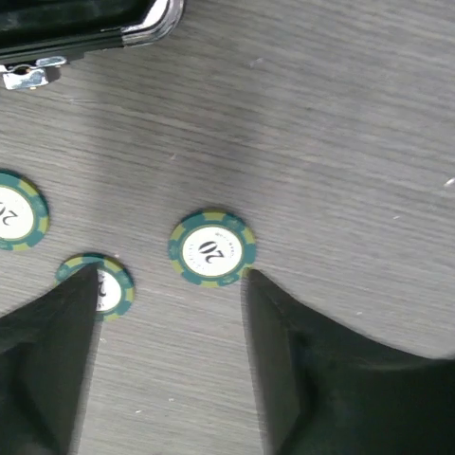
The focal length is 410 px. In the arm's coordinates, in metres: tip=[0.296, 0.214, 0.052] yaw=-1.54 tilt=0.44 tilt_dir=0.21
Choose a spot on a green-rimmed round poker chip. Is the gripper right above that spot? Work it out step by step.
Green-rimmed round poker chip: pixel (116, 284)
Spot straight below the gripper: (179, 229)
Gap right in the picture: about -0.030 m
Gap up in the picture: about -0.032 m
Picture right, in the arm's axes = (cos(yaw), sin(yaw)) = (cos(-1.54), sin(-1.54)) = (0.031, -1.000)
Picture up, in the arm's axes = (-sin(yaw), cos(yaw)) = (1.000, 0.031)
Move = gap right * picture right + gap up * picture up = -0.030 * (0.031, -1.000) + (-0.032) * (1.000, 0.031) = (-0.033, 0.029) m
Target = tip + move = (0.296, 0.214) + (-0.033, 0.029) = (0.263, 0.243) m
Length of the move = sqrt((-0.033)^2 + 0.029^2) = 0.044 m
Lined up (within 0.02 m)? 0.044 >= 0.02, so no
